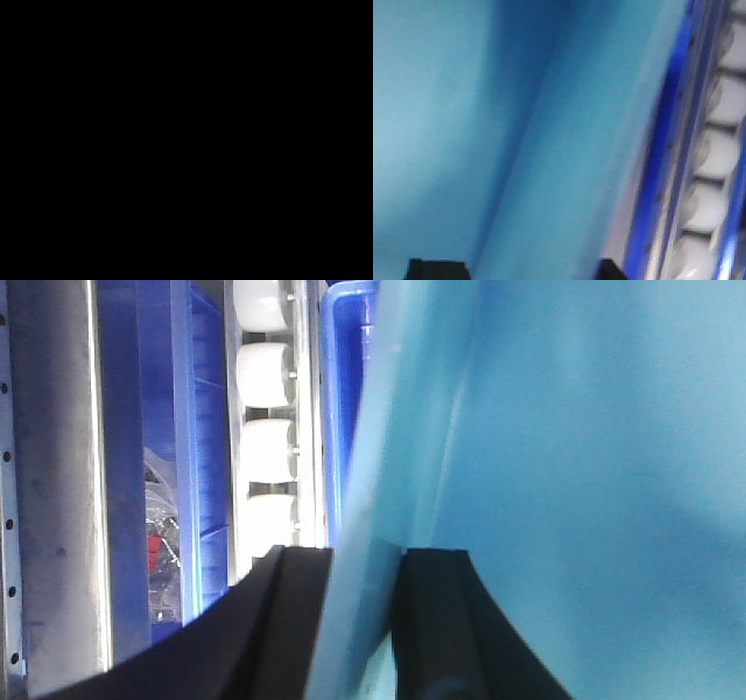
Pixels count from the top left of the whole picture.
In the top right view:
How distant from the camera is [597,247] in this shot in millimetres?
91

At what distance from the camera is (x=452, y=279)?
0.101 m

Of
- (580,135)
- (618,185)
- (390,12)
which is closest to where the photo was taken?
(618,185)

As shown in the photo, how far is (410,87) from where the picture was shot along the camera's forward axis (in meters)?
0.199

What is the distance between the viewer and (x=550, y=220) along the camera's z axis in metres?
0.125

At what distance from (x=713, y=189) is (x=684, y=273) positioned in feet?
0.173

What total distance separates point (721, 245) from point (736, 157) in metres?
0.053

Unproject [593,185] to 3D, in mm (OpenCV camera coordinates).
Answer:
(6, 9, 101)

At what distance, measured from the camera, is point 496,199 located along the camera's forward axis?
210mm

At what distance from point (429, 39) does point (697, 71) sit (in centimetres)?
17.6

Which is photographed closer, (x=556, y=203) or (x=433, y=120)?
(x=556, y=203)

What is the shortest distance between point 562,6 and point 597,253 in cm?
14.2

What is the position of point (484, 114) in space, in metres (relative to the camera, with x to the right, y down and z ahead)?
(-0.030, -0.010, 0.207)

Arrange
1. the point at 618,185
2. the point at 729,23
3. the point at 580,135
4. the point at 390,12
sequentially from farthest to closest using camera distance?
the point at 729,23
the point at 390,12
the point at 580,135
the point at 618,185

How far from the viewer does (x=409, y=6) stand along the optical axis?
0.650 ft

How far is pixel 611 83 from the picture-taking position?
11.9 centimetres

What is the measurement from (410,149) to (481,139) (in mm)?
28

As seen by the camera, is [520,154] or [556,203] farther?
[520,154]

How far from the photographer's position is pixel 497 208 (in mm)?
210

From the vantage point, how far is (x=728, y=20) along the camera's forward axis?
0.329m

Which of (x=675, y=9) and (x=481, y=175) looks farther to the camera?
(x=481, y=175)

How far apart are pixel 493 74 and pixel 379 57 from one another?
0.044 m

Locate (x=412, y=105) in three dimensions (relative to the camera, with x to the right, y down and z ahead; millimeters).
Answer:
(-56, -13, 199)
